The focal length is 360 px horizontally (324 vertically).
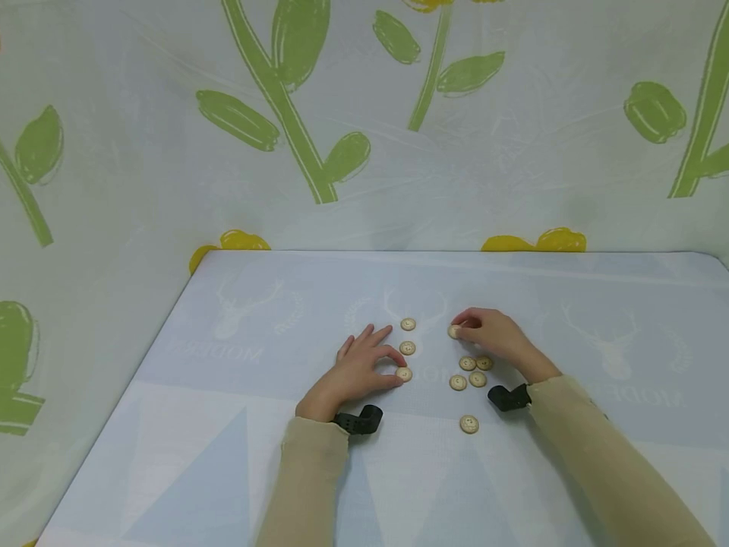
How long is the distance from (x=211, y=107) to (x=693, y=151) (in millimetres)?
739

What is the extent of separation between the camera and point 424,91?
0.489 m

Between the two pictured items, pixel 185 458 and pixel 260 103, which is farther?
pixel 260 103

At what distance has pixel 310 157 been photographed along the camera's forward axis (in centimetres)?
57.8

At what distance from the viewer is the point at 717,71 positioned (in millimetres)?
449

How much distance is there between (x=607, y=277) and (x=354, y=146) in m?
0.516

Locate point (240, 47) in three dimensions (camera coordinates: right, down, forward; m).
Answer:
(-0.161, -0.328, 0.476)

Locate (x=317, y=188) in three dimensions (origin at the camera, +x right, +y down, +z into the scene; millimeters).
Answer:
(-79, -163, 618)

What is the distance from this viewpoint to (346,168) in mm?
590

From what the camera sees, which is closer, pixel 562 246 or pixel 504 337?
pixel 504 337

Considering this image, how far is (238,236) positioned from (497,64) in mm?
539

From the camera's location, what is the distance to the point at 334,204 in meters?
0.641

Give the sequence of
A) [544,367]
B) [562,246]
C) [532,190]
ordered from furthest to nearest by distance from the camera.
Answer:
[562,246] > [532,190] > [544,367]

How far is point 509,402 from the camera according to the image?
1.502 feet

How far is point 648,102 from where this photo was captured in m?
0.481

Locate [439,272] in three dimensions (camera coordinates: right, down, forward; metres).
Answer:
(0.144, -0.002, 0.672)

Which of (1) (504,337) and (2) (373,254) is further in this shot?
(2) (373,254)

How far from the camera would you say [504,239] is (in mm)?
669

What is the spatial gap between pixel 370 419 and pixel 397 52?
1.720 ft

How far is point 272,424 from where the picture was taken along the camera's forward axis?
485 mm

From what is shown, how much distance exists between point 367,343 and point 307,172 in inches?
12.73

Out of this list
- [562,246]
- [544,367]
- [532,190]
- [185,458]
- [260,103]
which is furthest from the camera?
[562,246]

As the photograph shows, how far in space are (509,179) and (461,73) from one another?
200 millimetres
